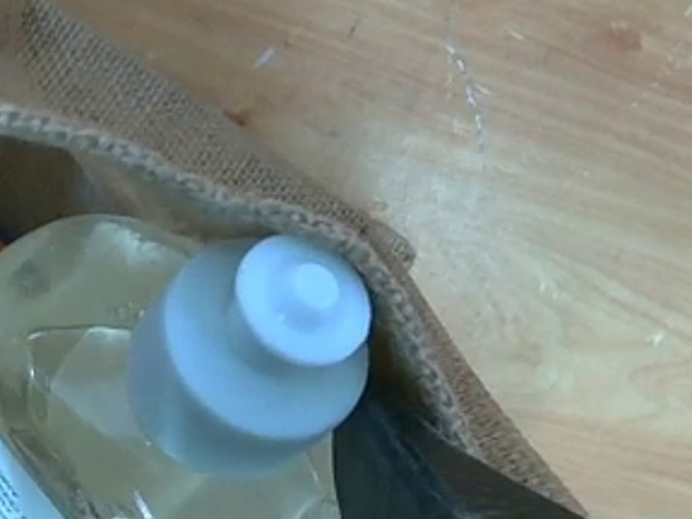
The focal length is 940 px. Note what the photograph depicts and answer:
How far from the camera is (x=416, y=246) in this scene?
0.888ft

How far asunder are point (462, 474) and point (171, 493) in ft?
0.214

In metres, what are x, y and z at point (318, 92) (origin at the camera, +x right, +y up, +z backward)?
(-0.008, 0.046, -0.259)

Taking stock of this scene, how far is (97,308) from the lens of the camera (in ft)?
0.496

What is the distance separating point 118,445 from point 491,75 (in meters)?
0.157

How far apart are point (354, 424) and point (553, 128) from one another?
0.160m

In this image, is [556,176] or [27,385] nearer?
[27,385]

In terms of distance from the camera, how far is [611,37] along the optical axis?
0.861 feet

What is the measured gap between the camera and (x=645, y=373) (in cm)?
28.5

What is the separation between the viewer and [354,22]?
256 mm

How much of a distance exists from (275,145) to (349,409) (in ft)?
0.477

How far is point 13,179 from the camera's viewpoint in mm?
255

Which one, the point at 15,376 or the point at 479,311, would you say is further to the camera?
the point at 479,311

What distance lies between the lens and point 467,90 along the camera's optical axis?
262 mm

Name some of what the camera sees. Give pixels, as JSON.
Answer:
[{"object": "white-capped clear bottle", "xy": [253, 342]}, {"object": "canvas bag", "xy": [58, 66]}]

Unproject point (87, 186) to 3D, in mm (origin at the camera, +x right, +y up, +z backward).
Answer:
(-73, 21, -257)

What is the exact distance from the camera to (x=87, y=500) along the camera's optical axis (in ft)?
0.500

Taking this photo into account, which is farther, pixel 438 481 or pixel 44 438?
pixel 44 438
